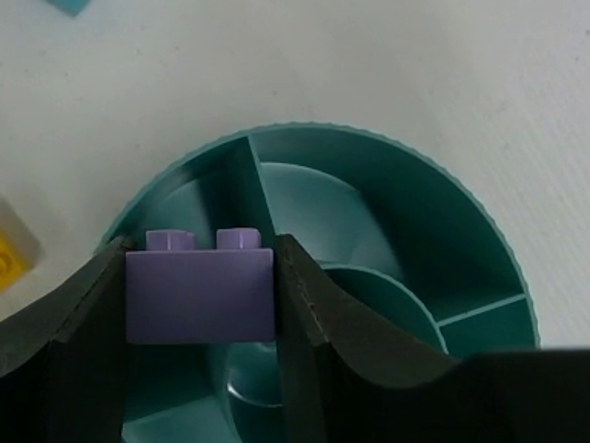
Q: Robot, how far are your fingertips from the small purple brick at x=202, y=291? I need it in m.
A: That's about 0.020 metres.
